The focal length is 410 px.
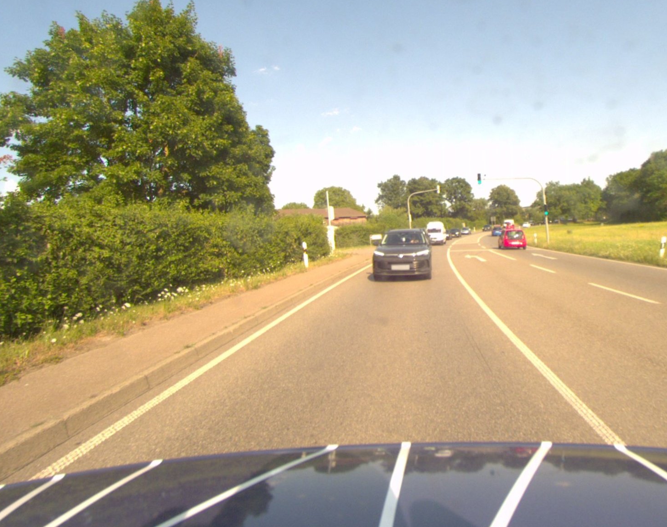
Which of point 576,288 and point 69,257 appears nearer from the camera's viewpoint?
point 69,257

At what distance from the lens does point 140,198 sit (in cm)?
1843

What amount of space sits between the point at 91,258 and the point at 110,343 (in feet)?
6.89

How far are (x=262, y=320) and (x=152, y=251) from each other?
10.0 feet

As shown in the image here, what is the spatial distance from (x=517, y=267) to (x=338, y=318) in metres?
10.5

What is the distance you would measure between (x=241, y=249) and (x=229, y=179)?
10.6ft

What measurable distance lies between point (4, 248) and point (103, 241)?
207 centimetres

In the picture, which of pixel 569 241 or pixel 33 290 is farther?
pixel 569 241

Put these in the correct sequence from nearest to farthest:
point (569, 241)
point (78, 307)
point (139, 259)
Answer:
1. point (78, 307)
2. point (139, 259)
3. point (569, 241)

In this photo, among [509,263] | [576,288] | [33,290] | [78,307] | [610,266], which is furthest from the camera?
[509,263]

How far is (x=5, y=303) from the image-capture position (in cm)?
676

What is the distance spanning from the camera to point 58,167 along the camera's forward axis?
16939 millimetres

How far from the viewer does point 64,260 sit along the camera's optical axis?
7.75 metres

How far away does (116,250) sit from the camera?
8.90 meters

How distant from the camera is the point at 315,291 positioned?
1165cm

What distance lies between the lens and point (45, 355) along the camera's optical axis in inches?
229

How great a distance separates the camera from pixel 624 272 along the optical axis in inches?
490

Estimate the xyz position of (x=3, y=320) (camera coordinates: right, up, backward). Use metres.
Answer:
(-4.30, -0.72, -6.57)

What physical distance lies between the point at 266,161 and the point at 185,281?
16.3 meters

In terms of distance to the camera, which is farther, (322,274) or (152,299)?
(322,274)

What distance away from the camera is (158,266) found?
32.7 feet

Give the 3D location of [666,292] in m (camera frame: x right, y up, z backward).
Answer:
(7.90, -0.71, -8.62)

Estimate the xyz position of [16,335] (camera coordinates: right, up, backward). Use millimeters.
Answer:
(-4068, -912, -6456)
